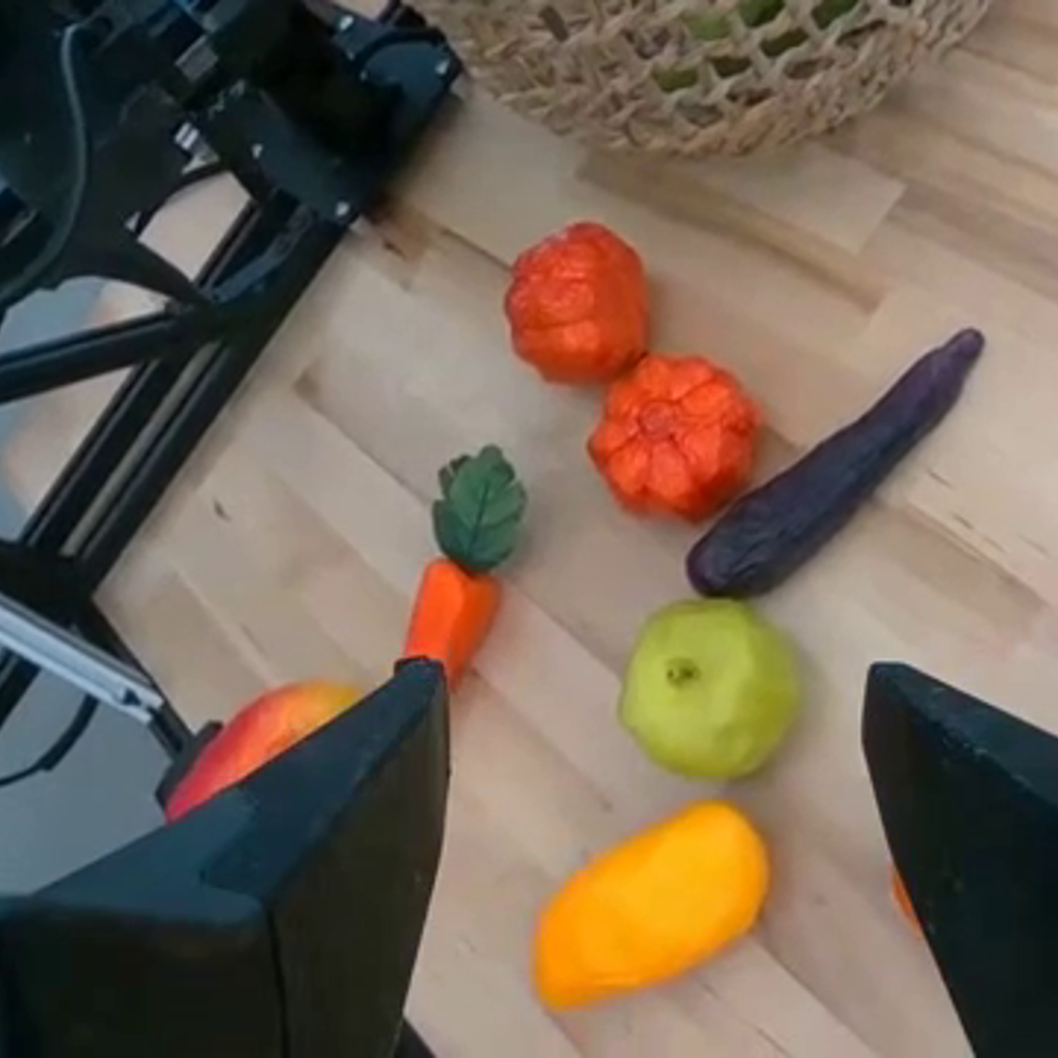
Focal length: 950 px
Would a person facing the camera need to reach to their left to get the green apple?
Yes.
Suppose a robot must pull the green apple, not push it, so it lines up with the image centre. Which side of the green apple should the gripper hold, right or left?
Left.
